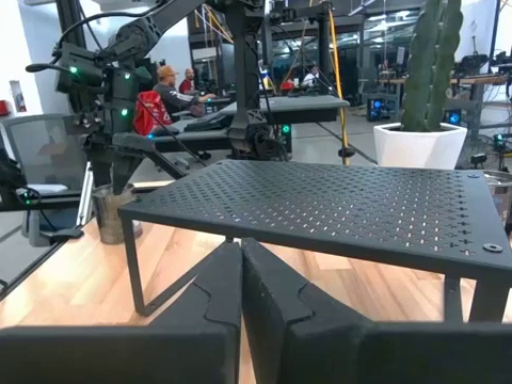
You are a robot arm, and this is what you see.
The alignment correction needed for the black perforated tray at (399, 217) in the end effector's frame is 14cm to the right and 6cm down.
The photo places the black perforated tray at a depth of 27cm.
